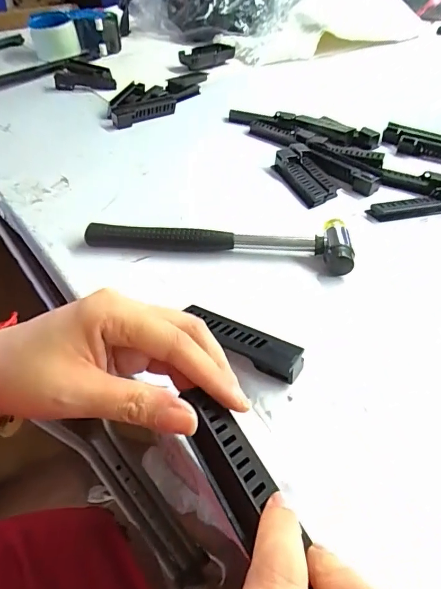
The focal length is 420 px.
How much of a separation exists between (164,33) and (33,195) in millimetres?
645

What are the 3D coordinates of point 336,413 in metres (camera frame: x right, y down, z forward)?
(0.075, 0.077, 0.275)

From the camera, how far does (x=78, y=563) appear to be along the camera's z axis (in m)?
0.394

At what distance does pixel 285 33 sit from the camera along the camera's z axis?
756 mm

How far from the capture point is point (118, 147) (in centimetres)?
62.0

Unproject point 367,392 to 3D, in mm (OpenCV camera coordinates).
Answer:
(99, 66, 285)

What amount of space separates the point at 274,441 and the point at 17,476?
91.4 cm

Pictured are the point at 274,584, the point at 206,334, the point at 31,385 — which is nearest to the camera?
the point at 274,584

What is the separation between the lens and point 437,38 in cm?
91.5

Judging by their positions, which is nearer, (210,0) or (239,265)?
(239,265)

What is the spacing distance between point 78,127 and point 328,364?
1.693 ft

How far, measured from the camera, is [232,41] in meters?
0.815

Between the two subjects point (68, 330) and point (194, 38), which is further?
point (194, 38)

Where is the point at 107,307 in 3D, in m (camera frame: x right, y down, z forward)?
(-0.054, 0.006, 0.204)

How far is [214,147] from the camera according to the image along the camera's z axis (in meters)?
0.613

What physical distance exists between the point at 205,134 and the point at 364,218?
11.47 inches

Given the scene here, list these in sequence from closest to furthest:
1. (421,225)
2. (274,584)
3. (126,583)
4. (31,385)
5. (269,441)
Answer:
(274,584)
(31,385)
(269,441)
(126,583)
(421,225)

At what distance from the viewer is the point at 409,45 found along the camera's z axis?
0.890 m

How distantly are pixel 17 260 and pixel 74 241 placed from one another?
29.1 cm

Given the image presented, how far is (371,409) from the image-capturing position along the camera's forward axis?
277 millimetres

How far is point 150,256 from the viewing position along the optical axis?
0.384 metres

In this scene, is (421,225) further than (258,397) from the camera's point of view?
Yes

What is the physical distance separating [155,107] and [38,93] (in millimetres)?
207
